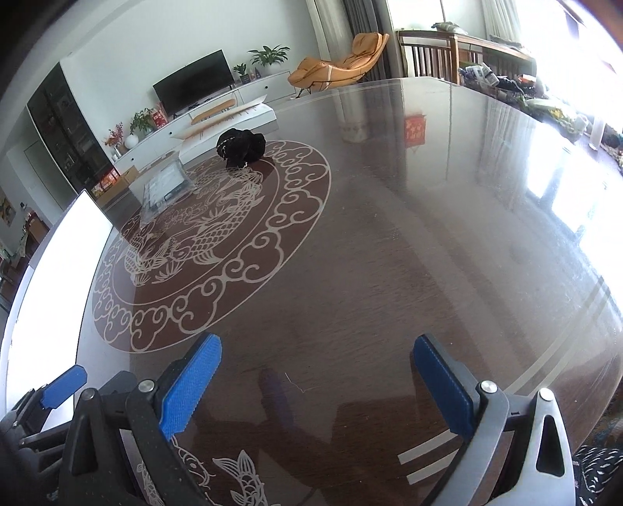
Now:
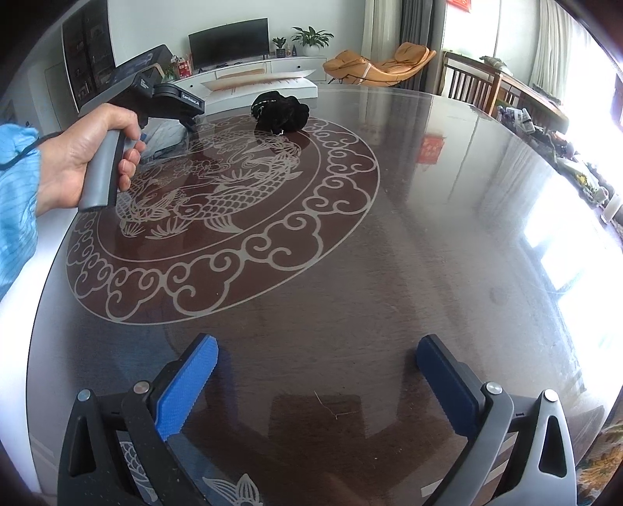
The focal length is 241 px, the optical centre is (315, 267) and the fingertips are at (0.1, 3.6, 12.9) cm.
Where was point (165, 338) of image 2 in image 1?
[176, 354]
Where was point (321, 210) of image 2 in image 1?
[280, 225]
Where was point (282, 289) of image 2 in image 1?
[255, 297]
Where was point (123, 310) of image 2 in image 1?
[144, 342]
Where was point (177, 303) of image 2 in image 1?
[181, 327]
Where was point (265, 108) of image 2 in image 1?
[226, 147]
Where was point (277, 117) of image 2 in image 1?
[237, 152]
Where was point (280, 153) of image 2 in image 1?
[246, 184]
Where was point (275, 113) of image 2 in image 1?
[235, 149]
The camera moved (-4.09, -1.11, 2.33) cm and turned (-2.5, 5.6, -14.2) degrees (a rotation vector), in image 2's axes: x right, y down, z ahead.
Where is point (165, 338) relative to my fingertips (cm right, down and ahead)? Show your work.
In image 1: (176, 354)
Lens distortion: too large to triangulate
Depth ~ 11.3 cm
Right of the camera ~ -8.5 cm
Down from the camera ~ 4.0 cm
Offset = (right, down, depth) - fingertips = (-8.5, 4.0, 11.3) - (0.1, 3.6, 12.9) = (-8.6, 0.4, -1.6) cm
Between the fingers? no
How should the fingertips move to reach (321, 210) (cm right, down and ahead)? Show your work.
In image 1: (280, 225)
Lens distortion: small
Corrected for the turn = (280, 225) rotated by (2.5, -5.6, 14.2) degrees = (268, 203)
Shift in x = 268 - 321 = -53 px
Pixels from centre = 268 - 315 = -47 px
Depth = (focal length * move right - pixels from centre * move ahead) / shift = (241 * (-4.09) - (-47) * 2.33) / (-53) = (-985.69 - (-109.51)) / (-53) = -876.18 / (-53) = 16.5 cm
Right of the camera = (x - centre x) * depth / focal length = (321 - 315) * 16.5 / 241 = 0.4 cm
Down from the camera = (y - centre y) * depth / focal length = (210 - 267) * 16.5 / 241 = -3.9 cm
Offset = (right, down, depth) - fingertips = (0.4, -3.9, 16.5) - (0.1, 3.6, 12.9) = (0.3, -7.5, 3.6) cm
Between the fingers? no
